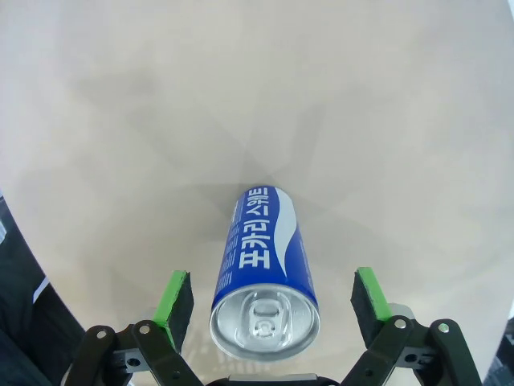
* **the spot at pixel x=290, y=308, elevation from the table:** 12.4 cm
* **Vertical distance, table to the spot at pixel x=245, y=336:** 12.5 cm
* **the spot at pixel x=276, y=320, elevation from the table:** 12.6 cm
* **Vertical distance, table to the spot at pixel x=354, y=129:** 0.0 cm
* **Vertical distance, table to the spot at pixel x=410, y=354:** 16.3 cm
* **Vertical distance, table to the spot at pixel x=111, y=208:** 0.0 cm
